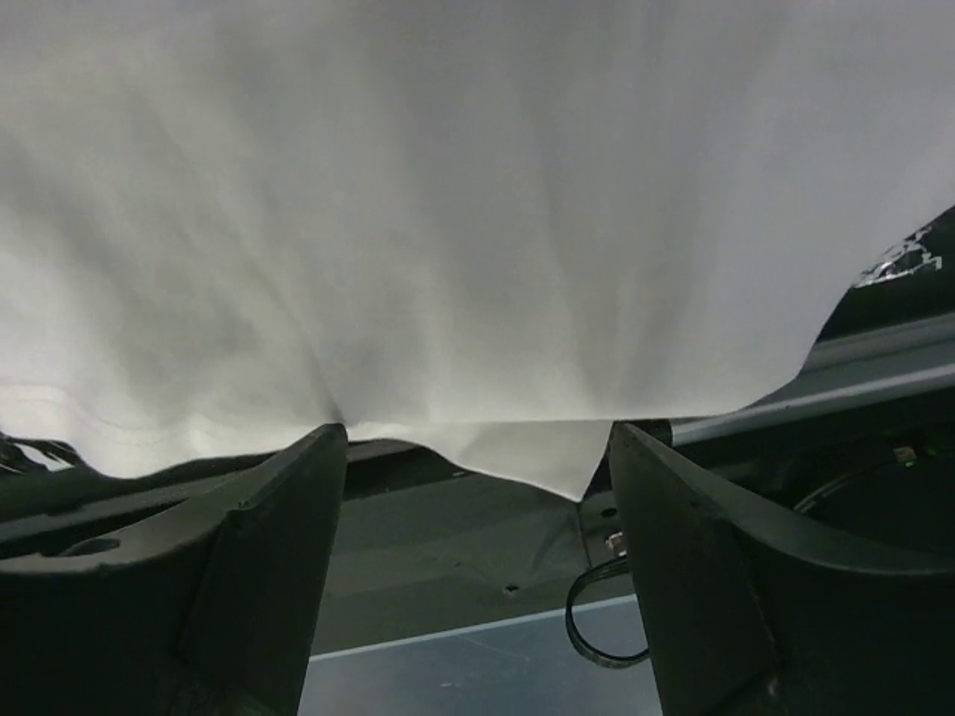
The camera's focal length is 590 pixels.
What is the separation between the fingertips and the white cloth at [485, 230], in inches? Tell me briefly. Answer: Approximately 2.1 inches.
